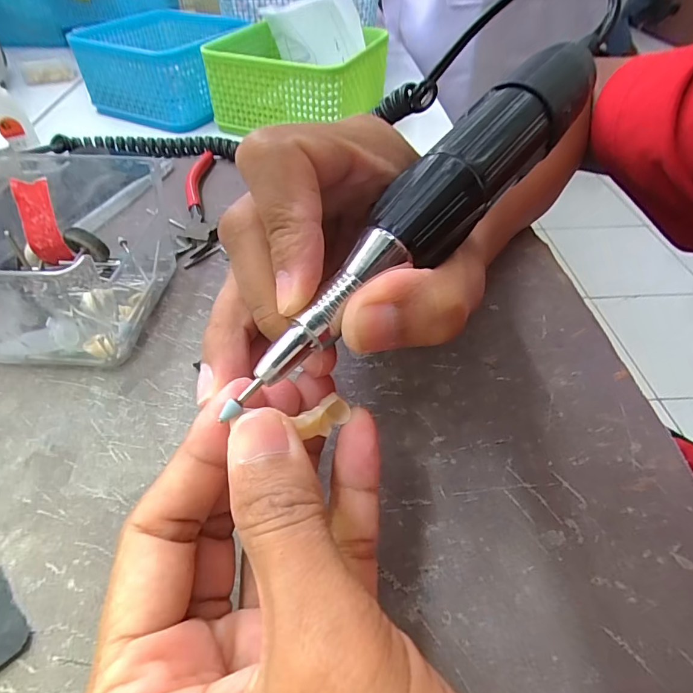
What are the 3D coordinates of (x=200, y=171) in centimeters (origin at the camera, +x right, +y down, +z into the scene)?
(-11.3, -13.5, 33.2)

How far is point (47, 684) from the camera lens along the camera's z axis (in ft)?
0.413

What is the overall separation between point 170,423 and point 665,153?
314 mm

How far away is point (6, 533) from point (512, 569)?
0.578 ft

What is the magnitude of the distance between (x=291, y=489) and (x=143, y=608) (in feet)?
0.133

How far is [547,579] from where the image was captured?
0.149 metres

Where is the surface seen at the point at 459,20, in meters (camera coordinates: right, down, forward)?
(0.135, -0.392, 0.526)

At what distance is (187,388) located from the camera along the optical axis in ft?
0.649

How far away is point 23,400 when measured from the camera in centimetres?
19.1

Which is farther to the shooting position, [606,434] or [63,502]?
[606,434]

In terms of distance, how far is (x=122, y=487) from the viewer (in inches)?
6.53

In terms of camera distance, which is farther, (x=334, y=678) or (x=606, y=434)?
(x=606, y=434)

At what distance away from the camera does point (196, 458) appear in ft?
0.361

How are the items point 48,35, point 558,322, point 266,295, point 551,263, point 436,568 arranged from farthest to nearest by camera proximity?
point 48,35, point 551,263, point 558,322, point 436,568, point 266,295

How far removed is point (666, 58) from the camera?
26.9 cm

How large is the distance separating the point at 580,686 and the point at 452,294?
118 millimetres

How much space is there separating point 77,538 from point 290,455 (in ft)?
0.332

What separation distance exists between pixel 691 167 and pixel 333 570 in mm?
305

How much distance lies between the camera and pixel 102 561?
5.85 inches

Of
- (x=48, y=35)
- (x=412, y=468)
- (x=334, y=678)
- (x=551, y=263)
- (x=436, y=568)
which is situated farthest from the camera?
(x=48, y=35)

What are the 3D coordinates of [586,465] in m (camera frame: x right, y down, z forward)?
(0.094, 0.047, 0.177)

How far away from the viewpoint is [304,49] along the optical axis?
1.393 ft

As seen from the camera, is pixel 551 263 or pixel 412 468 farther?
pixel 551 263
